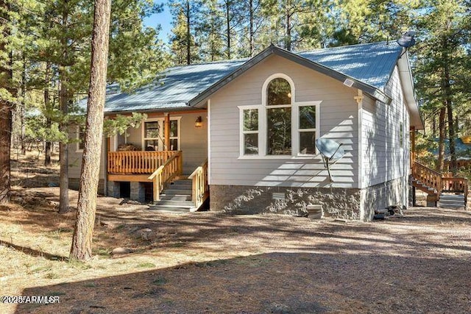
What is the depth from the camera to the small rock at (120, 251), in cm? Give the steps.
Edges: (111, 251), (132, 250)
Real size parallel to the image plane ≈ 39.2 cm
Size in pixels = √((132 − 111)² + (251 − 250)²) = 21 px
Focal length ≈ 380 px
Distance = focal length × real size ÷ size in pixels = 380 × 39.2 ÷ 21 = 709.3 cm
